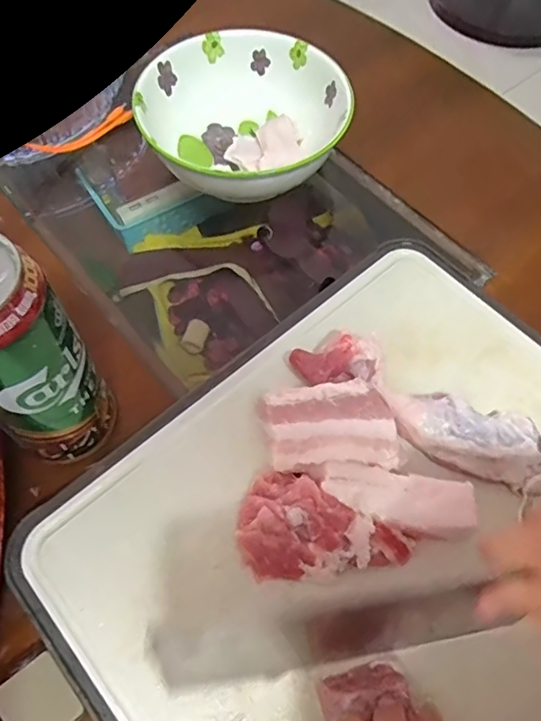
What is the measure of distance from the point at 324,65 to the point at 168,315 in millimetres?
273

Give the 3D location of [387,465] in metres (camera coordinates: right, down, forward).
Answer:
(0.069, 0.062, 0.321)

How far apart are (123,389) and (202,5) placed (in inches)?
21.67

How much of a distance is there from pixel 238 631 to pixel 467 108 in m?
0.500

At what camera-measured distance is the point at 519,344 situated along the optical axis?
0.394m

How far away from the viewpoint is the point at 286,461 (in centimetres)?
32.0

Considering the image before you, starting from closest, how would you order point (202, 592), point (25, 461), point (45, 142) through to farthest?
point (202, 592), point (25, 461), point (45, 142)

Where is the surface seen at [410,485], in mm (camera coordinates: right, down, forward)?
(81, 73, 315)

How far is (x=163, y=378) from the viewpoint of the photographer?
1.318ft

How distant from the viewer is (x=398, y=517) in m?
0.308

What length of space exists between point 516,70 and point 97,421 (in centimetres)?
164.7

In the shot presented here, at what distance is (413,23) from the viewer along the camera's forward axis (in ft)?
5.170

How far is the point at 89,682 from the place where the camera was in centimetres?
29.1

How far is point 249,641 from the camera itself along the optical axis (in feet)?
0.986

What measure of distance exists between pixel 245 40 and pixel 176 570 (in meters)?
0.450

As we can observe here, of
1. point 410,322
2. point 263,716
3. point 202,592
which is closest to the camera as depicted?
point 263,716

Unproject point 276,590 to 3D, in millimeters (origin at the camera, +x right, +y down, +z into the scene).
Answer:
(3, 132, 312)

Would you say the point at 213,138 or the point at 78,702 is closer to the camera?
the point at 78,702

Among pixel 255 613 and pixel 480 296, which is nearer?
pixel 255 613

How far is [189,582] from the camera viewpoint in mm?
316

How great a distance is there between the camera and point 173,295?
1.869 ft

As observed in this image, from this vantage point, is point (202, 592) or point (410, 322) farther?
point (410, 322)

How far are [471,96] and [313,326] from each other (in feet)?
1.063
